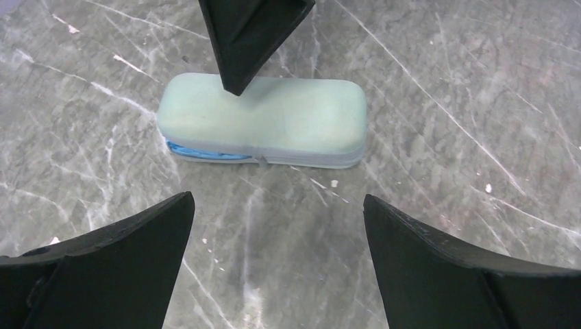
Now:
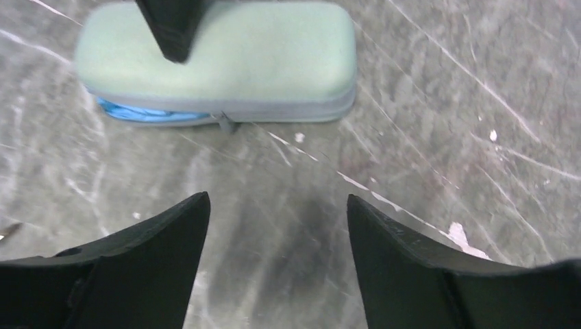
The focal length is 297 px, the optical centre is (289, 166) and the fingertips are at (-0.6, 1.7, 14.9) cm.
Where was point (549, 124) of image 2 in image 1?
[533, 181]
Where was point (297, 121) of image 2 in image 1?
[321, 167]
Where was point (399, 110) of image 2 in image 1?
[413, 164]
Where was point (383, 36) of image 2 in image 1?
[401, 102]
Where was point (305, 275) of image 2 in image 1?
[338, 294]
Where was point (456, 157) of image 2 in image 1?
[458, 204]
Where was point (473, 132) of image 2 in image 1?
[472, 185]
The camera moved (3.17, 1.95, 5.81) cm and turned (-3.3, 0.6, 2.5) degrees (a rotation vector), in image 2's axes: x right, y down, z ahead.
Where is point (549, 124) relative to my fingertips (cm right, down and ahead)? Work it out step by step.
In image 1: (533, 181)
Lens distortion: small
Without the rotation = (533, 181) rotated by (3.3, -0.6, -2.5) degrees = (528, 153)
Parallax in y = 153 − 124 = 29 px
Pixels from centre = 153 − 166 = -13 px
Depth = (focal length × move down − pixels from centre × move ahead) ÷ parallax = (297 × 1.95 − (-13) × 5.81) ÷ 29 = (579.15 − (-75.53)) ÷ 29 = 654.68 ÷ 29 = 22.6 cm
Right of the camera ≈ 20.1 cm
Down from the camera ≈ -3.2 cm
Offset = (right, down, depth) − fingertips = (20.1, -3.2, 22.6) − (-0.6, 1.7, 14.9) = (20.7, -4.9, 7.7) cm
Between the fingers? no
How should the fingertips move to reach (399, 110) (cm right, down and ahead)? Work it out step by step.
In image 1: (413, 164)
Lens distortion: small
Without the rotation = (413, 164) rotated by (3.3, -0.6, -2.5) degrees = (409, 142)
Parallax in y = 142 − 110 = 32 px
Pixels from centre = 142 − 166 = -24 px
Depth = (focal length × move down − pixels from centre × move ahead) ÷ parallax = (297 × 1.95 − (-24) × 5.81) ÷ 32 = (579.15 − (-139.44)) ÷ 32 = 718.59 ÷ 32 = 22.5 cm
Right of the camera = (x − centre x) × depth ÷ focal length = (399 − 289) × 22.5 ÷ 297 = 8.3 cm
Down from the camera = (y − centre y) × depth ÷ focal length = (110 − 166) × 22.5 ÷ 297 = -4.2 cm
Offset = (right, down, depth) − fingertips = (8.3, -4.2, 22.5) − (-0.6, 1.7, 14.9) = (8.9, -5.9, 7.6) cm
Between the fingers? no
